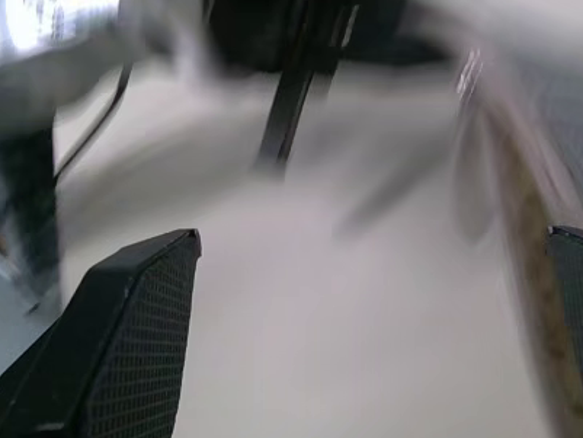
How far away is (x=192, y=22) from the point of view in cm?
21.3

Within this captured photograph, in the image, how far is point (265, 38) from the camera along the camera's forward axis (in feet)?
0.730

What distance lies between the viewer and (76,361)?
6.3 centimetres

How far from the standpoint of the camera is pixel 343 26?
224 mm

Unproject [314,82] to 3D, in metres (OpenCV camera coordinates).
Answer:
(0.010, -0.057, 0.238)

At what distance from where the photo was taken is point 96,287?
0.075 metres

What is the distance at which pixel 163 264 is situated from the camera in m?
0.085

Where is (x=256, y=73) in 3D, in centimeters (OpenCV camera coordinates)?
(-1.4, -6.1, 23.9)

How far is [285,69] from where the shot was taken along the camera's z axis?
0.772ft

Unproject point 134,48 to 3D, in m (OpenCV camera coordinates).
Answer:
(-0.069, -0.075, 0.256)

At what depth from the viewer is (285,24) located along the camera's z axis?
21.9 centimetres

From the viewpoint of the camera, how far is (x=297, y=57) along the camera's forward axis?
0.231 metres
